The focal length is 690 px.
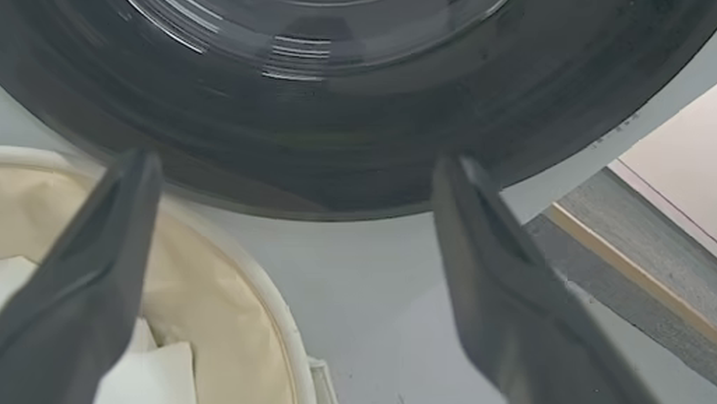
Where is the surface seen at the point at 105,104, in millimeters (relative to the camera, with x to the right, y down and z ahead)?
(-163, -61, 432)

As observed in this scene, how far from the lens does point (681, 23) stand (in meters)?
0.383

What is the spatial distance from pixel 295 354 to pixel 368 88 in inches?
7.96

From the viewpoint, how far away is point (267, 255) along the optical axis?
0.577 m

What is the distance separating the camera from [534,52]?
1.359 ft

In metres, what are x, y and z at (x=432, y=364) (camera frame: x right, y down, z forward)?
(0.100, 0.220, 0.992)

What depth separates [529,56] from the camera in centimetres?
41.6

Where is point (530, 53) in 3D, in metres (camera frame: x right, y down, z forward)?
(0.104, -0.089, 0.416)

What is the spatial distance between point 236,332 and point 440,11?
0.294 meters

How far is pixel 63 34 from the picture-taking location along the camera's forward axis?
1.328ft

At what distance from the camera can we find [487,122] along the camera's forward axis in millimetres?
441

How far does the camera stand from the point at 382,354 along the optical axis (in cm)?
93.0

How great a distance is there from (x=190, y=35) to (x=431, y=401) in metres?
0.654

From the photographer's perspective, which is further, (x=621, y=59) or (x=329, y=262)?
(x=329, y=262)

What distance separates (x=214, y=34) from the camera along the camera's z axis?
17.51 inches

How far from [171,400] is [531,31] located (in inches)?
15.11

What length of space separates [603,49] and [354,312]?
1.051 feet

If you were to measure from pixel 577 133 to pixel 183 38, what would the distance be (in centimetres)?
25.7

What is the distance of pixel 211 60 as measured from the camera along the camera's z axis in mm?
443
